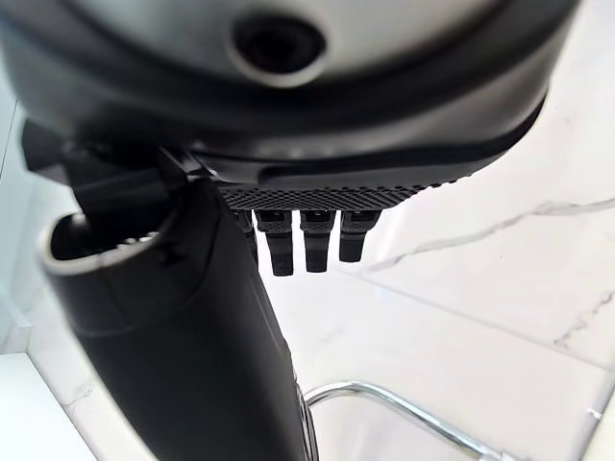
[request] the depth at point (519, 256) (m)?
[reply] 0.353
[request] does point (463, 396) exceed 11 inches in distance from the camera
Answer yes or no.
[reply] Yes
